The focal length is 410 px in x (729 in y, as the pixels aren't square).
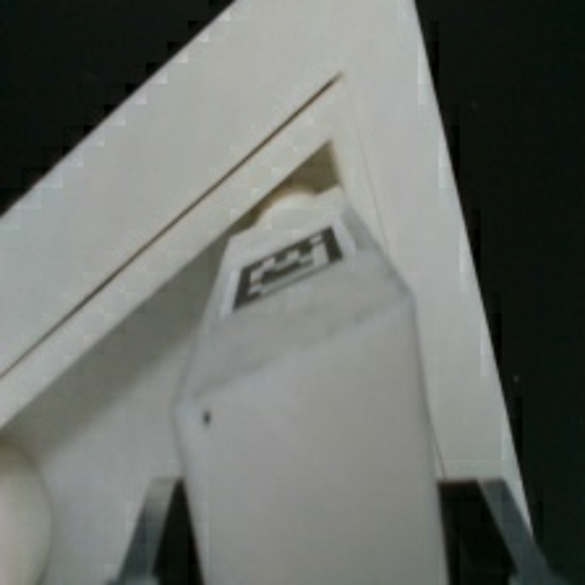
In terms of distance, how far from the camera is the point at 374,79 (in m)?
0.107

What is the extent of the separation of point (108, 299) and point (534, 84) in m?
0.138

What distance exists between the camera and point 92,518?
0.483 feet

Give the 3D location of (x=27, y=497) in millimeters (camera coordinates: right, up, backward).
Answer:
(-87, -38, -134)

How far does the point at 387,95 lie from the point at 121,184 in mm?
71

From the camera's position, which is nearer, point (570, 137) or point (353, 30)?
point (353, 30)

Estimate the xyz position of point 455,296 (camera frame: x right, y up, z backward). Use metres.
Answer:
(0.044, -0.001, -0.115)

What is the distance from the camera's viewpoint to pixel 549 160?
14.1cm

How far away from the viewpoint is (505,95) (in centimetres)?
13.7

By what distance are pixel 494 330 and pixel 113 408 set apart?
0.135m

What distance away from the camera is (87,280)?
111 mm

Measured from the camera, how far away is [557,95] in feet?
0.453

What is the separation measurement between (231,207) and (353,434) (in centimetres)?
6.7

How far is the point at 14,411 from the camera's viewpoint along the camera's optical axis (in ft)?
0.378

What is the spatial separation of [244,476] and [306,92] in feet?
0.229

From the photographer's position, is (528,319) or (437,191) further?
(528,319)

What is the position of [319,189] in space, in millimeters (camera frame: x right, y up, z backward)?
(7, 16, -117)

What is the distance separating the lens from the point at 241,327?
6.1 cm

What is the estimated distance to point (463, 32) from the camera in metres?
0.134

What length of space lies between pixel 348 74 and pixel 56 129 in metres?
0.092

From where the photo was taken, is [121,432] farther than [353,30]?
Yes
